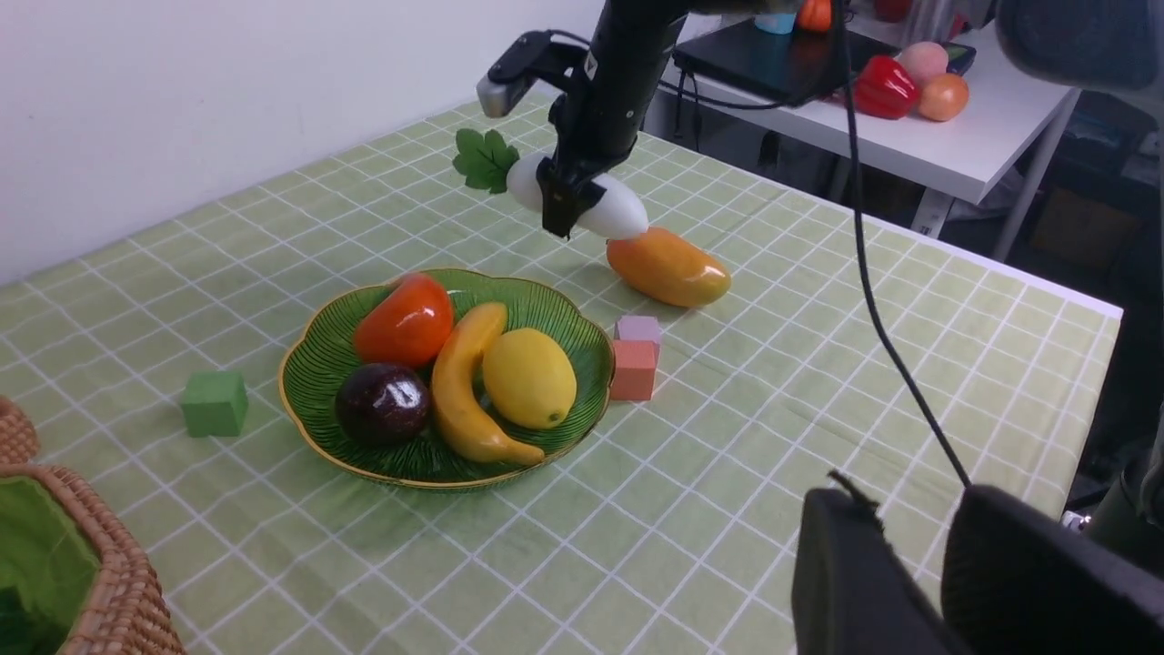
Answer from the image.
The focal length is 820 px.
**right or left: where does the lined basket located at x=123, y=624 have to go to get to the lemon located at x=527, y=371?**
right

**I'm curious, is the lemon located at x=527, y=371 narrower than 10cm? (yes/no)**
Yes

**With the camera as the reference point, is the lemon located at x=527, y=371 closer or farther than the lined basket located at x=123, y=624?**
farther

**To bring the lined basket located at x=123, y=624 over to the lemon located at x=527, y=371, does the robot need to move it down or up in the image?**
up

